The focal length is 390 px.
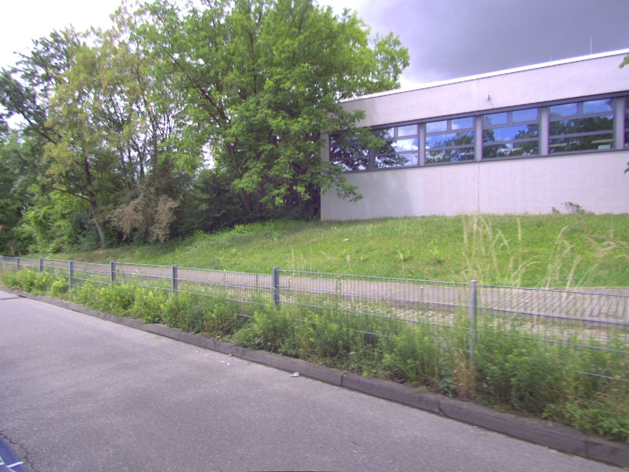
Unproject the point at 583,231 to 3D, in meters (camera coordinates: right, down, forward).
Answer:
(8.32, -0.14, 12.63)

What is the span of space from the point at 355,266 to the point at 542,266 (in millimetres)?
5343

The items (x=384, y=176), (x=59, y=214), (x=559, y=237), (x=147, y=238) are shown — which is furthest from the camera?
(x=59, y=214)

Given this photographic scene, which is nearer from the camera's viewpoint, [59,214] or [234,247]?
[234,247]

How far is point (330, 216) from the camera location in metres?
25.7

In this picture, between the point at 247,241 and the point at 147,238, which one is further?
the point at 147,238

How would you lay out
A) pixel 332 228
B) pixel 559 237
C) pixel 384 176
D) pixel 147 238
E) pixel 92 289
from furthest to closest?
pixel 147 238 → pixel 384 176 → pixel 332 228 → pixel 559 237 → pixel 92 289

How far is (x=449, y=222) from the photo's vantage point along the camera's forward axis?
15.8 meters

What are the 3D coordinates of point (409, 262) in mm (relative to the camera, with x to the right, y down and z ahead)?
(3037, 831, 12760)

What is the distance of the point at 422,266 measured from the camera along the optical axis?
484 inches

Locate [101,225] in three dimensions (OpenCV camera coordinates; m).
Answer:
(-14.77, -0.69, 26.47)

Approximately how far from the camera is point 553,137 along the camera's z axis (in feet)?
67.3

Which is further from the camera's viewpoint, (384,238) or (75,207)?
(75,207)

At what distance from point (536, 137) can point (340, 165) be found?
10.1 m

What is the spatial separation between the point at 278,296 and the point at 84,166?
79.2 feet

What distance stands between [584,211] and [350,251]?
994cm

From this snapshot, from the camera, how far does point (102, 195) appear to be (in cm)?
3152

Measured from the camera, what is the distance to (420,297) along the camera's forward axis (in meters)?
8.17

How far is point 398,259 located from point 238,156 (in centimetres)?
1407

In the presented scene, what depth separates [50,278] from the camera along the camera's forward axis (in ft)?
35.4

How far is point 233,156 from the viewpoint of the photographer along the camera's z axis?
23794mm

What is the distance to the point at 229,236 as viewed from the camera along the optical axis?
75.5 ft

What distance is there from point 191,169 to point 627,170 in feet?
96.0
